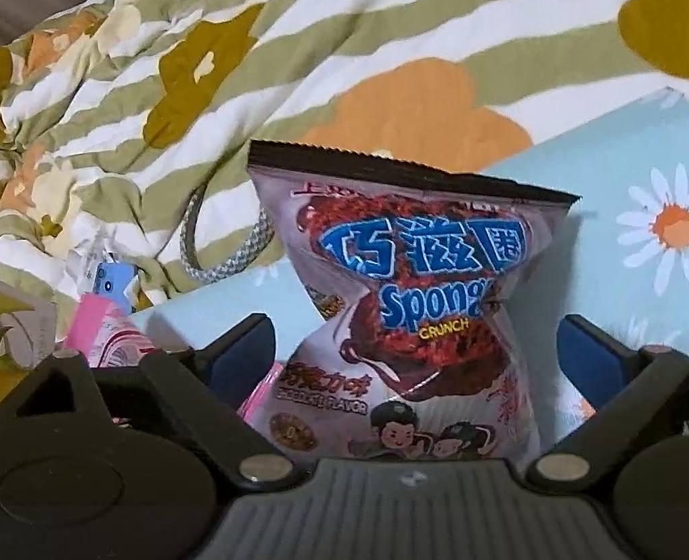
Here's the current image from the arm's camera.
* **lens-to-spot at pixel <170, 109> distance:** 0.685 m.
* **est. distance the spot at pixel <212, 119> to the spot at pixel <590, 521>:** 0.598 m.
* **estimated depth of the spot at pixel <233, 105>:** 0.558 m.
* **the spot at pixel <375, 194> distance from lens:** 0.133 m.
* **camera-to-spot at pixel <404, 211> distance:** 0.131 m.
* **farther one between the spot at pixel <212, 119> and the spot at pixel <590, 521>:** The spot at pixel <212, 119>.
